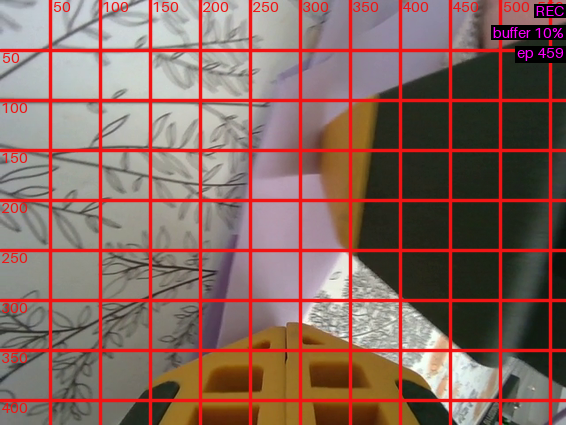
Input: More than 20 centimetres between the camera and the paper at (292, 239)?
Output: no
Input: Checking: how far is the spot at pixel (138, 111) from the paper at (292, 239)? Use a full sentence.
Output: The Euclidean distance from the spot at pixel (138, 111) to the paper at (292, 239) measures 6.1 centimetres.
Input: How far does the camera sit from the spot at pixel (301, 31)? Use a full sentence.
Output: The spot at pixel (301, 31) lies at roughly 10.0 centimetres from the camera.
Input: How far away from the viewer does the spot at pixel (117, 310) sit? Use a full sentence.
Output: The spot at pixel (117, 310) has a depth from the camera of 7.8 centimetres.
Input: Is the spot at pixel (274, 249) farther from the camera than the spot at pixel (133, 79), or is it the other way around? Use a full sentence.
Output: Seen from the camera, of the spot at pixel (274, 249) and the spot at pixel (133, 79) the further one is the spot at pixel (274, 249).
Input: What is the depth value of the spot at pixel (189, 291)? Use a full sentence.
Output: Along the camera's viewing axis, the spot at pixel (189, 291) is 9.0 centimetres out.
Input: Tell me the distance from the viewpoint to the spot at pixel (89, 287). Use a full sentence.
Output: From the viewpoint of this photo, the spot at pixel (89, 287) is 7.3 centimetres away.
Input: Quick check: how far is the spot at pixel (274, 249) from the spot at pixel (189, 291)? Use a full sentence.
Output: In the real scene, the spot at pixel (274, 249) and the spot at pixel (189, 291) are separated by 3.0 centimetres, point to point.
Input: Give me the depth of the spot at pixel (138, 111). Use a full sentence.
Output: The spot at pixel (138, 111) appears at a camera distance of 7.4 centimetres.
